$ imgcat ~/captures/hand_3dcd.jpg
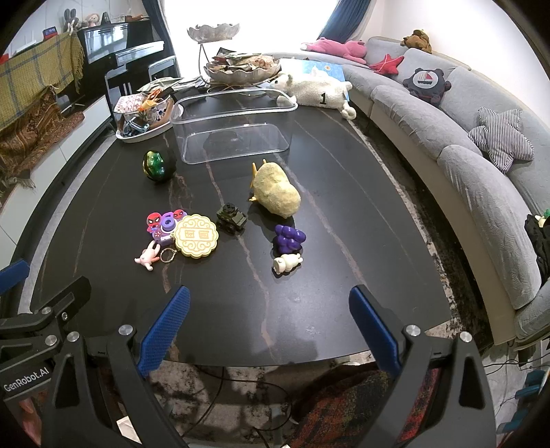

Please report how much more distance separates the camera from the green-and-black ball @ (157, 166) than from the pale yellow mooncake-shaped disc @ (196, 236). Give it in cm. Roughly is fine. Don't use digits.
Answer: five centimetres
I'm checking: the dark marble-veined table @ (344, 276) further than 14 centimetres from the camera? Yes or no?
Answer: yes
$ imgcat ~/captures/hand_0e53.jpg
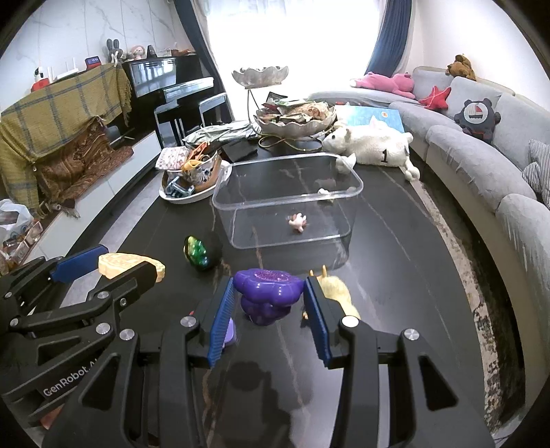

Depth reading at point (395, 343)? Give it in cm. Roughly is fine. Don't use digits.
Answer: six centimetres
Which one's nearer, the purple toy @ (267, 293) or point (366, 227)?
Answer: the purple toy @ (267, 293)
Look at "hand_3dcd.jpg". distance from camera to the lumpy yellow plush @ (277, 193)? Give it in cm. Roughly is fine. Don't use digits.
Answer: twenty-six centimetres
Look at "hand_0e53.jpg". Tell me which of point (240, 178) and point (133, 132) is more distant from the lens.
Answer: point (133, 132)
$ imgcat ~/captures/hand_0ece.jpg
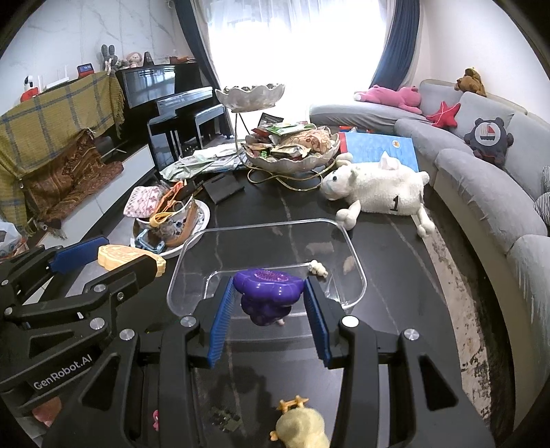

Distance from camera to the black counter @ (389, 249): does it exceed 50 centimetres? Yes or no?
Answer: no
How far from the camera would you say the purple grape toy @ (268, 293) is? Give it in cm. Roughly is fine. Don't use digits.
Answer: ten centimetres
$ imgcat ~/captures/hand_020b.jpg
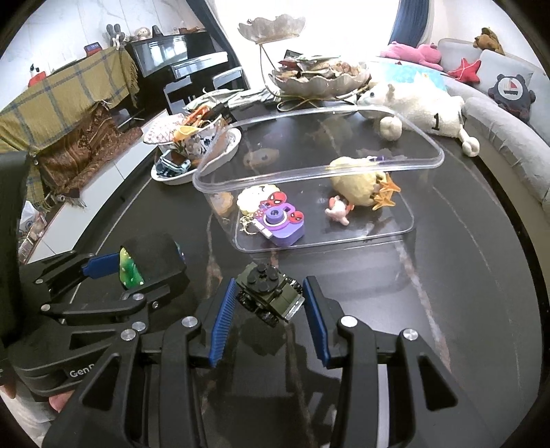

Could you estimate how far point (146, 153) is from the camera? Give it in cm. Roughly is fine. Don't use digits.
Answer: one hundred twenty-six centimetres
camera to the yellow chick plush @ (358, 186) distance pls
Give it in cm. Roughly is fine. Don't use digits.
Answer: twenty-one centimetres
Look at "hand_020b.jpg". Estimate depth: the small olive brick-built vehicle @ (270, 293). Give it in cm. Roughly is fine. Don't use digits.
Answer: ten centimetres
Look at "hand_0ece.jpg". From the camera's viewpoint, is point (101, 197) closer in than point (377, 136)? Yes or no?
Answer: no
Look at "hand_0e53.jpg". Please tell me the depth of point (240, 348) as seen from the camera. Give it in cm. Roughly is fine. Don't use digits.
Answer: twenty-three centimetres
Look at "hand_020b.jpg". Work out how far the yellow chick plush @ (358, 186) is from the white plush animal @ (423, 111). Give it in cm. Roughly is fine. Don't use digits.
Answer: thirty-one centimetres
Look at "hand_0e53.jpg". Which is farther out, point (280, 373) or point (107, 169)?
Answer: point (107, 169)
